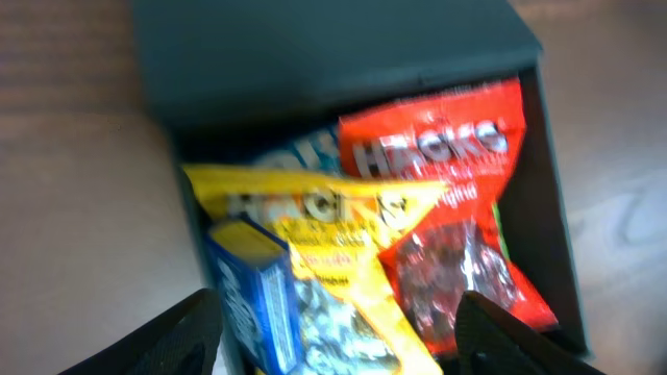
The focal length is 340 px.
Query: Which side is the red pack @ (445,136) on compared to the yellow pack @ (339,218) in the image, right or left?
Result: right
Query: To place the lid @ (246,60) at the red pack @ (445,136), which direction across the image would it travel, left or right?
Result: right
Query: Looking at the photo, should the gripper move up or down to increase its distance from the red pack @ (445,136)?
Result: down
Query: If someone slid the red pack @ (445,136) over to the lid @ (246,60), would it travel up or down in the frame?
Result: up
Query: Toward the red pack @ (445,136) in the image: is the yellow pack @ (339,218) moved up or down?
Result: up
